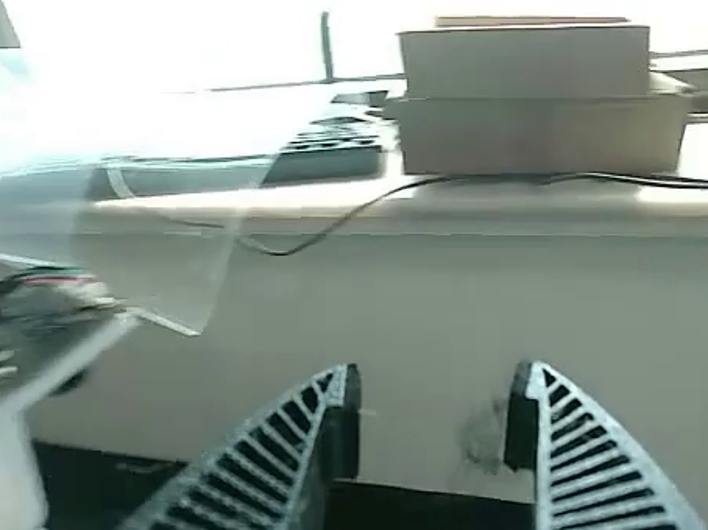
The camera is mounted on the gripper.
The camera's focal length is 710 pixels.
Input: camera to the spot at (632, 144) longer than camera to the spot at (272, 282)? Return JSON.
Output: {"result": false}
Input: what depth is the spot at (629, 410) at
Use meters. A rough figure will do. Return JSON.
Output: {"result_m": 0.49}
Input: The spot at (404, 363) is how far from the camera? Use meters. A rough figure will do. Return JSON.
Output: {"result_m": 0.53}
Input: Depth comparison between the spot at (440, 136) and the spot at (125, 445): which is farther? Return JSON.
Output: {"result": "spot at (125, 445)"}
